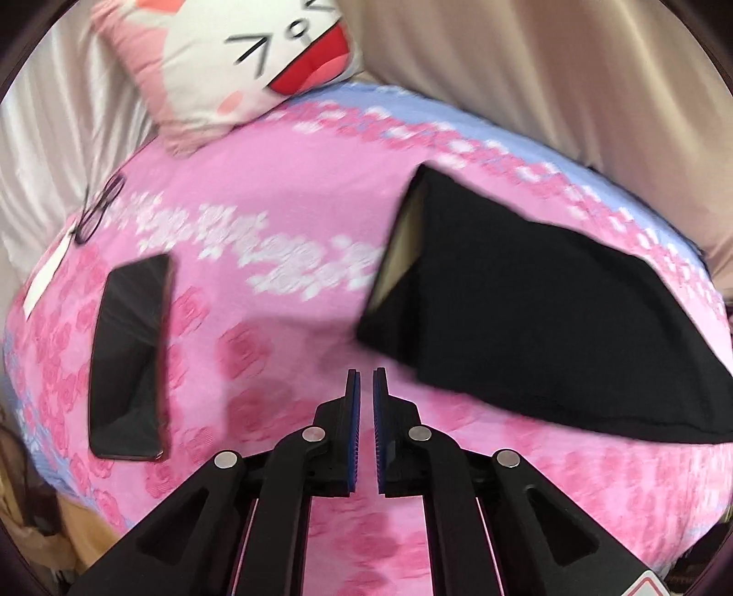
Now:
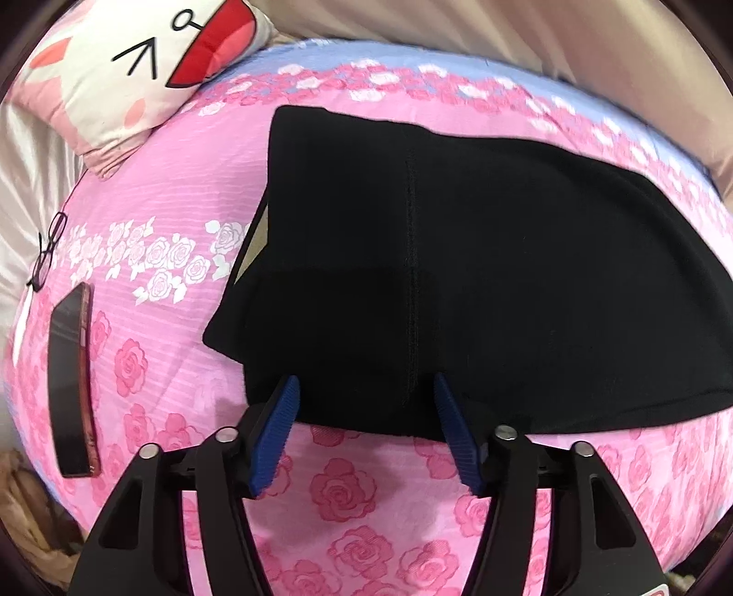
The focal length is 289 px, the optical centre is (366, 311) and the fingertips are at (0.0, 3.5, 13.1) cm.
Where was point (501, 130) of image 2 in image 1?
[549, 215]
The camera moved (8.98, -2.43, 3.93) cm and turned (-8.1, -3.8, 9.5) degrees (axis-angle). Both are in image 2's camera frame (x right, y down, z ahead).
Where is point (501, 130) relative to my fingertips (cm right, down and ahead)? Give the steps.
Match in image 1: (549, 215)
Lens distortion: too large to triangulate
Depth by eye ≈ 20.8 cm
Right of the camera ≈ 12.5 cm
Down from the camera ≈ -16.8 cm
Offset = (right, down, depth) - fingertips = (12.5, -16.8, 20.8) - (0.0, 3.5, 13.1) = (12.5, -20.3, 7.7) cm
Between the fingers? no
